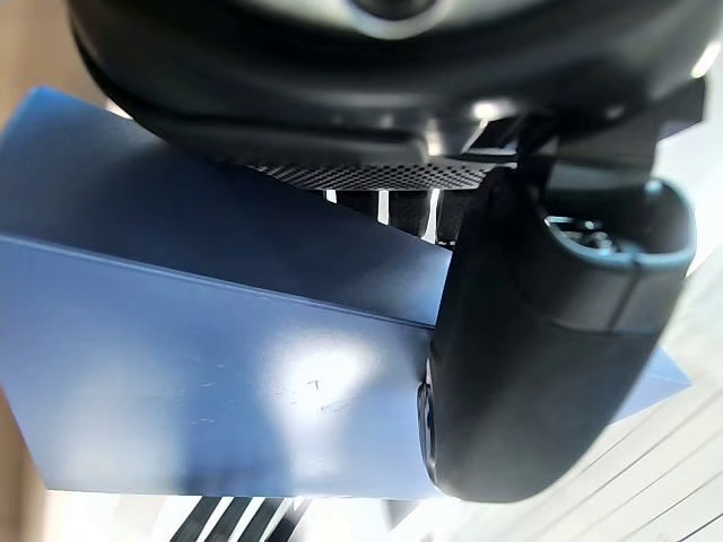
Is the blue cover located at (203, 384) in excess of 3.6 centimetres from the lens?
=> yes
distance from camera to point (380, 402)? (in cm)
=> 10.2 centimetres
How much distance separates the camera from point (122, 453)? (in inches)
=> 4.4 inches
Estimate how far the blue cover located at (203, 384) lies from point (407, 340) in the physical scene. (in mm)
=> 54 millimetres
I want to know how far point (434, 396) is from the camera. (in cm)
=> 7.4 centimetres
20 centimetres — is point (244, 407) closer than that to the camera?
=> yes
